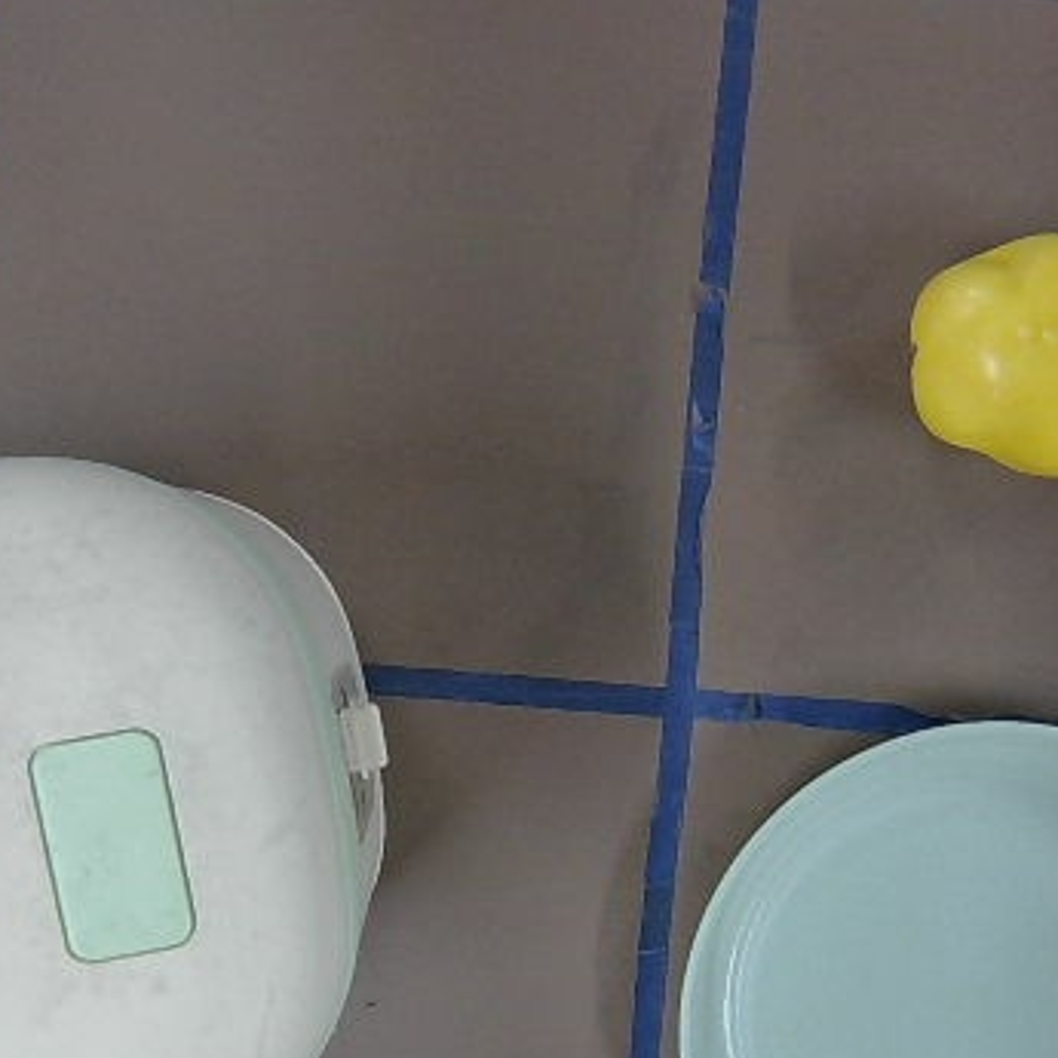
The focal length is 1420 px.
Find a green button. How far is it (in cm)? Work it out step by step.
Position in the image: (105, 811)
Edge pixels: (90, 736), (135, 952)
Size in pixels = √((135 - 90)² + (952 - 736)²) = 221 px
Physical size ≈ 4.5 cm
Distance = focal length × physical size / size in pixels = 1420 × 4.5 / 221 = 28.9 cm
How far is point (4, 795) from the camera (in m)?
0.281
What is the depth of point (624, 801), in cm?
47.5
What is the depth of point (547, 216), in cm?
45.6
